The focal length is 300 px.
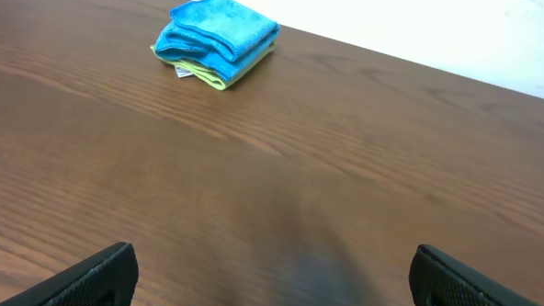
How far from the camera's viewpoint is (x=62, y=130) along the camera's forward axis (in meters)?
0.293

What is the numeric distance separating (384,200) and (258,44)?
25.6cm

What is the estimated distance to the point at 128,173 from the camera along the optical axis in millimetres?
271

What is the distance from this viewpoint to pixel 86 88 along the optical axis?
34.3 centimetres

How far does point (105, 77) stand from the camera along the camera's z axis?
1.189ft

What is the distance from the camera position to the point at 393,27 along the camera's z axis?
1.803ft

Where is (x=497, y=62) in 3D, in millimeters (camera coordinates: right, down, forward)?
(413, -167, 542)

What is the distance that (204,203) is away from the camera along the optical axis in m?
0.264

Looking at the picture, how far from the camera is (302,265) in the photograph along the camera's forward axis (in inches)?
9.44

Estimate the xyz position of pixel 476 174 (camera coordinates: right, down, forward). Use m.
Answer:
(0.248, 0.026, 0.359)

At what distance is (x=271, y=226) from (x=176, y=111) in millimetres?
177

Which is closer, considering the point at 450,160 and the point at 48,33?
the point at 450,160

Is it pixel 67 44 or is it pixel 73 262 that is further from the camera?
pixel 67 44

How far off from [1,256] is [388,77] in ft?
1.704

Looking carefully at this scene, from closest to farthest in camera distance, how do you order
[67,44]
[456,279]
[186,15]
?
[456,279] → [186,15] → [67,44]

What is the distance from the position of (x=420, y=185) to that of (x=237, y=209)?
20.6 centimetres

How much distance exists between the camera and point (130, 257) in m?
0.093

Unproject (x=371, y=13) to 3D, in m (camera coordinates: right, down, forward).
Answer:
(0.182, -0.256, 0.544)

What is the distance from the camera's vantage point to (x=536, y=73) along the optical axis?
53.9 cm

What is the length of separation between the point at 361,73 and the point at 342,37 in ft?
0.433

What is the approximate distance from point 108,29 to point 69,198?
31.2 centimetres

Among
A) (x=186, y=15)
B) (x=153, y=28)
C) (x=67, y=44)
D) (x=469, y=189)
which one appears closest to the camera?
(x=469, y=189)

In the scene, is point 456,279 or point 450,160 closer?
point 456,279
